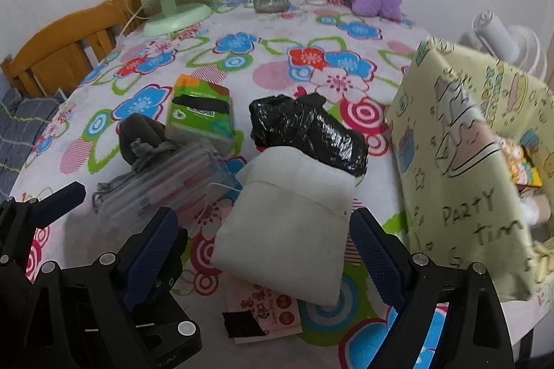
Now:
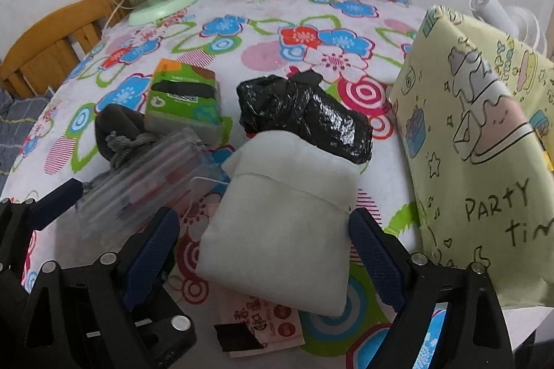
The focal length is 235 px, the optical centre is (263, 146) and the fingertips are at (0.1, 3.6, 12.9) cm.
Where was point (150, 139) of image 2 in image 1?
[171, 148]
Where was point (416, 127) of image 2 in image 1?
[407, 145]
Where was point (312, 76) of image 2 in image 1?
[317, 98]
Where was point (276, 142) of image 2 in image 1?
[283, 156]
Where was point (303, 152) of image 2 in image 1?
[306, 165]
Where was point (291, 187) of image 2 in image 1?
[295, 194]
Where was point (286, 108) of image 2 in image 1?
[292, 126]
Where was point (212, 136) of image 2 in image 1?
[226, 148]
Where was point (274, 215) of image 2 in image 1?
[279, 217]
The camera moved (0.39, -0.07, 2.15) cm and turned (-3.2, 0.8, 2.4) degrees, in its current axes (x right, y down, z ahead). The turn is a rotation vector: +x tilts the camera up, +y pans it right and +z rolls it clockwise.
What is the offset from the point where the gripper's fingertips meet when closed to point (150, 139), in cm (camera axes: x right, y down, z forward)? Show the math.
Same point in image 1: (171, 148)
Lens distortion: too large to triangulate
Depth ≈ 14.5 cm
Right of the camera ≈ -7.5 cm
Down from the camera ≈ -0.5 cm
Offset = (right, down, depth) − fingertips = (-7.5, -0.5, 14.5) − (0.1, 3.6, 12.9) = (-7.6, -4.1, 1.6) cm
Would the fingertips close on that exact spot? no
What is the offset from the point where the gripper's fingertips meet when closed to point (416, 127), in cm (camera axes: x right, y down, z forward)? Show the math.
Same point in image 1: (407, 145)
Lens distortion: too large to triangulate
Depth ≈ 12.5 cm
Right of the camera ≈ 9.7 cm
Down from the camera ≈ -1.2 cm
Offset = (right, down, depth) − fingertips = (9.7, -1.2, 12.5) − (0.1, 3.6, 12.9) = (9.6, -4.8, -0.4) cm
Would the fingertips close on that exact spot? no
